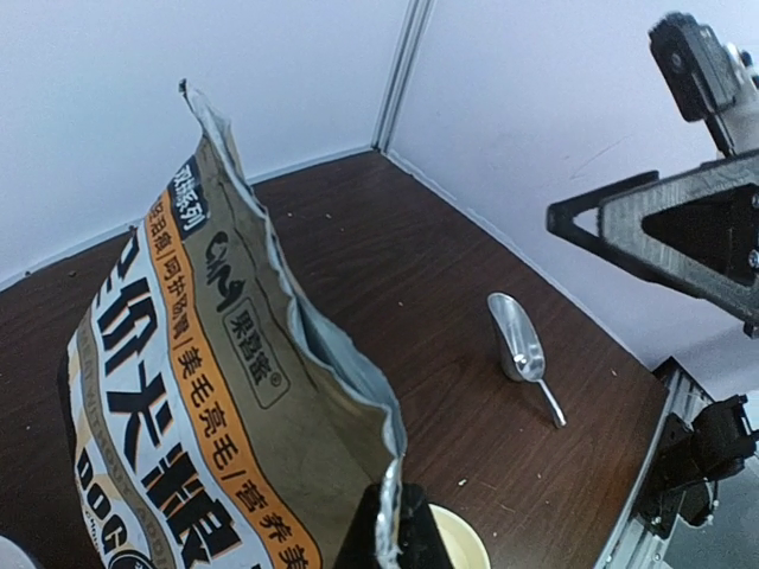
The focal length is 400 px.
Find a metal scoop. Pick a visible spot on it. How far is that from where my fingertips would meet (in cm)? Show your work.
Where the fingertips would meet: pixel (393, 503), depth ~ 9.3 cm
Metal scoop: pixel (523, 358), depth ~ 43.4 cm
Ahead = object depth - fingertip depth = 43.4 - 9.3 = 34.1 cm
Right of the fingertips ~ 15.2 cm
Down from the fingertips ~ 1.8 cm
Straight-line distance = sqrt(ahead**2 + right**2 + down**2) = sqrt(34.1**2 + 15.2**2 + 1.8**2) = 37.4 cm
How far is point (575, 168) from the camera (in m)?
0.567
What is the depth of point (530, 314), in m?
0.556
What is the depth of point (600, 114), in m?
0.498
